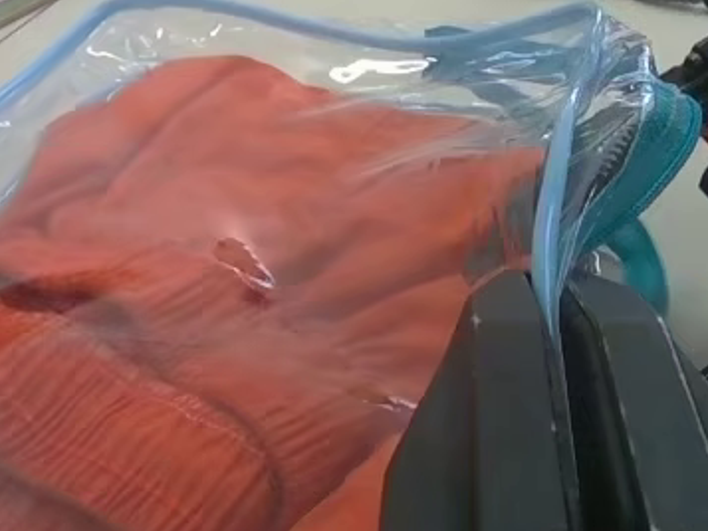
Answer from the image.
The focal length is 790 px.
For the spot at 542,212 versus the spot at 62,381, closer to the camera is the spot at 542,212.
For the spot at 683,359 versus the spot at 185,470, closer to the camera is the spot at 683,359.
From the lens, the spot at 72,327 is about 6 inches away.
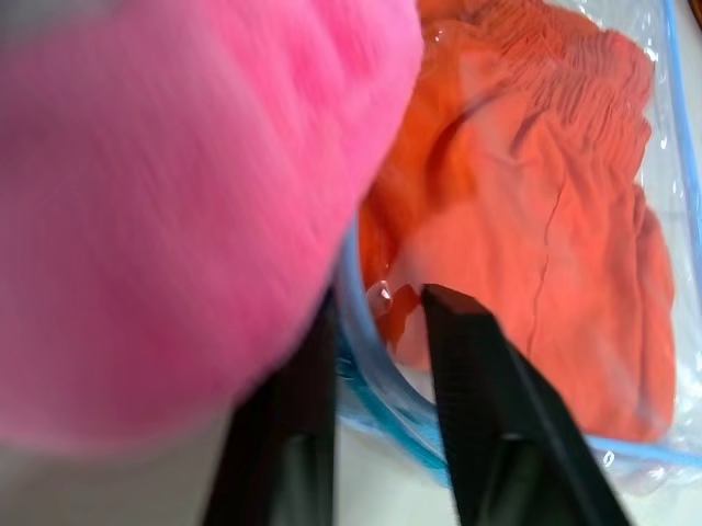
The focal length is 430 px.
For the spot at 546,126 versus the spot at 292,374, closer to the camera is the spot at 292,374.
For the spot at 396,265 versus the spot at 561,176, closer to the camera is the spot at 396,265.
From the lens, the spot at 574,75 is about 7 inches away.
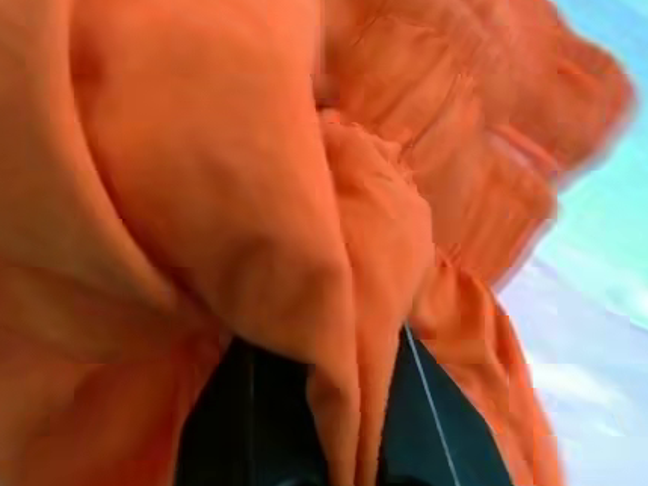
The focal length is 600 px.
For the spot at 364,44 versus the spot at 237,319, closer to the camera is the spot at 237,319.
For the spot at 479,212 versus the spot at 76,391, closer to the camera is the spot at 76,391.
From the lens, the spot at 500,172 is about 5 inches away.
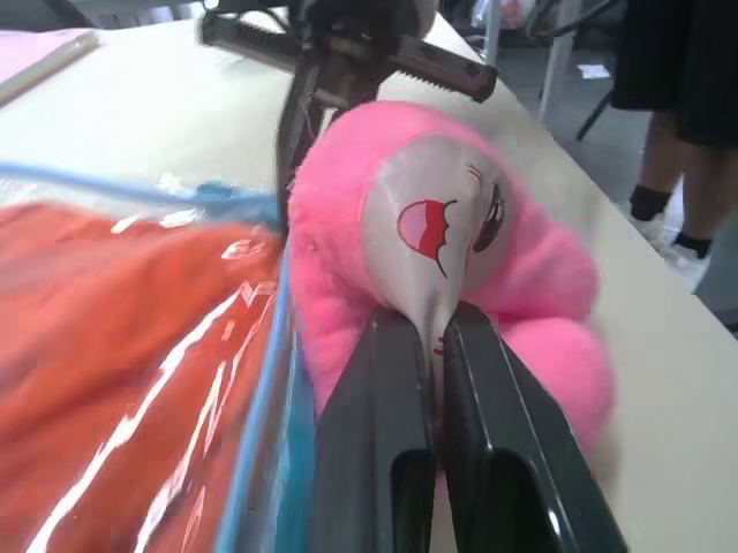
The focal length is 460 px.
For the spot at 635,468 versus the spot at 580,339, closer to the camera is the spot at 580,339.
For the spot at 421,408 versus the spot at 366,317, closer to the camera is the spot at 421,408.
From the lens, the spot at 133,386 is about 5 inches away.
